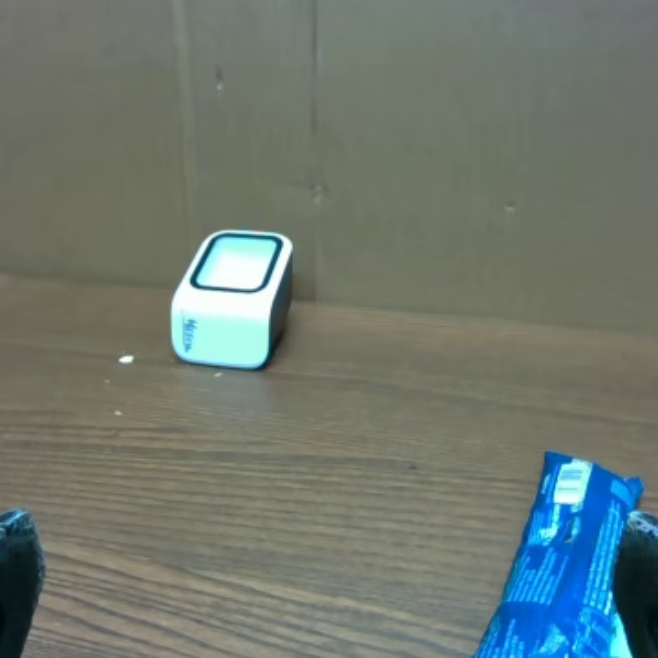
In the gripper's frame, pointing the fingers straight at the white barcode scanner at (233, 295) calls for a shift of 8.0 centimeters to the left and 11.4 centimeters down.
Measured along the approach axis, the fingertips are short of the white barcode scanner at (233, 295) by 39.8 centimeters.
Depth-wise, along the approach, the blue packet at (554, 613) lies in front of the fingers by 11.1 centimeters.
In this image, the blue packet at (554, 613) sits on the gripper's right.
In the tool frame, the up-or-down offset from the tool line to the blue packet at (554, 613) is 14.9 centimeters down.
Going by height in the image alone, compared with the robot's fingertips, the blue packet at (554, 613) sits lower.
